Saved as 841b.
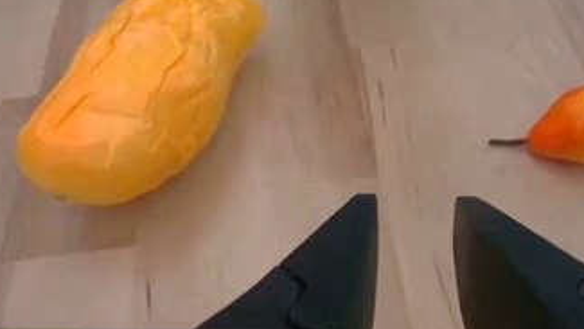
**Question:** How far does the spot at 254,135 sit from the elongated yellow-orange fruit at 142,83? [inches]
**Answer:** 2.4 in

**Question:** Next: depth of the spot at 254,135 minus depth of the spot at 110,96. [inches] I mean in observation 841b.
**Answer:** 2.1 in

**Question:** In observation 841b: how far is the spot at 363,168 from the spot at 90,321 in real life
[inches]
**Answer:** 4.4 in

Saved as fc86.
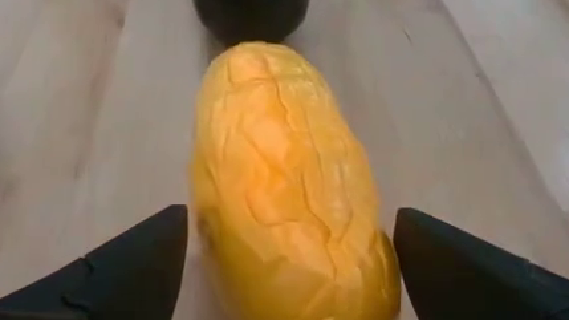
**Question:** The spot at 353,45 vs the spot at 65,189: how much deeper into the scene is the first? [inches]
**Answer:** 2.7 in

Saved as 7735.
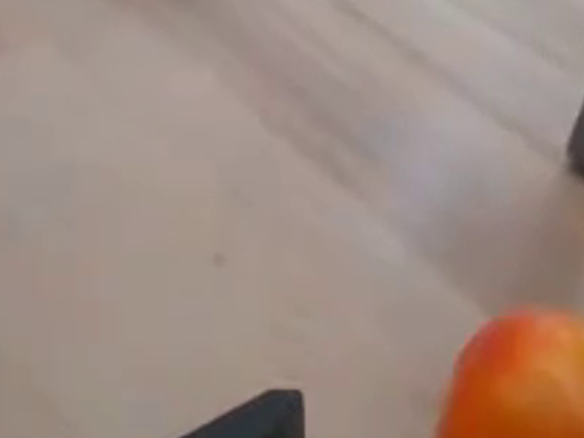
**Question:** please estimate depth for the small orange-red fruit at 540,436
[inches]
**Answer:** 4.4 in

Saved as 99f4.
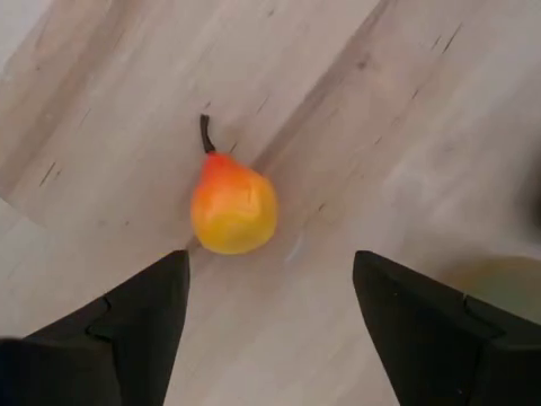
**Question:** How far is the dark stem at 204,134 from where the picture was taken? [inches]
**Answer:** 5.4 in

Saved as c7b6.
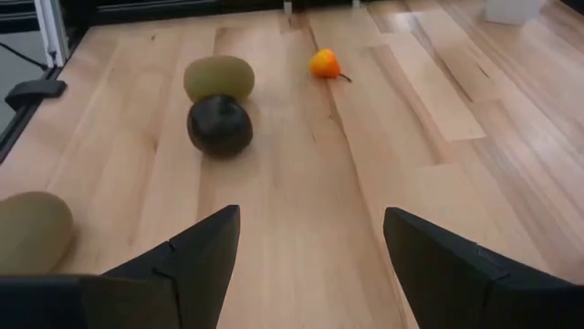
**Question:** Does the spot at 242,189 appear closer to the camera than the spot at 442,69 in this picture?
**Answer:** yes

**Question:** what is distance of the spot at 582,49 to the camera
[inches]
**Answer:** 14.5 in

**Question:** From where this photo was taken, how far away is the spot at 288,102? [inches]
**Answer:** 12.8 in

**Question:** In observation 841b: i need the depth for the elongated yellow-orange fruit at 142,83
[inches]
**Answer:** 7.9 in

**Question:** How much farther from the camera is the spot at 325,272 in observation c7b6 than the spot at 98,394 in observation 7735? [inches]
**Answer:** 2.7 in

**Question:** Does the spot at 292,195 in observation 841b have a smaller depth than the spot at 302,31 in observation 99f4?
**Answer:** no

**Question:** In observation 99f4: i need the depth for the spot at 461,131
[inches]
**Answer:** 6.1 in

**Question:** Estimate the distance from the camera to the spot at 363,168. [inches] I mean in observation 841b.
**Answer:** 9.3 in

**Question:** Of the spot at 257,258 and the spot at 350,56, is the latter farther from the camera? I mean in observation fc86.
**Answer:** yes

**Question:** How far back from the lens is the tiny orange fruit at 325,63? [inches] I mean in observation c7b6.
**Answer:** 13.1 in

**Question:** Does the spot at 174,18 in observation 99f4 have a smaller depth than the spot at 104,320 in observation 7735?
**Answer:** yes

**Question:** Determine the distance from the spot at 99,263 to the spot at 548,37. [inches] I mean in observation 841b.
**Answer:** 9.0 in

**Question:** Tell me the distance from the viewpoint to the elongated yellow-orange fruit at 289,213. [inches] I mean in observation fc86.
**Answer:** 3.8 in

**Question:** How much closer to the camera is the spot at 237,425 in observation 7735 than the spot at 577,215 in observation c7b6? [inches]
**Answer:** 5.2 in

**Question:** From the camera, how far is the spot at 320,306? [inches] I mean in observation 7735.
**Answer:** 6.3 in

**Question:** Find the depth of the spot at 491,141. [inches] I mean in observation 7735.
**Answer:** 8.0 in

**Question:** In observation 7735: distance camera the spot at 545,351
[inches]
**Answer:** 4.5 in

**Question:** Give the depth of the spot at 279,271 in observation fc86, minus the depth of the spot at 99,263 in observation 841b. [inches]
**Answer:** -5.0 in

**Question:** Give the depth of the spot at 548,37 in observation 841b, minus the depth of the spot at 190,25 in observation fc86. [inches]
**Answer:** 2.0 in

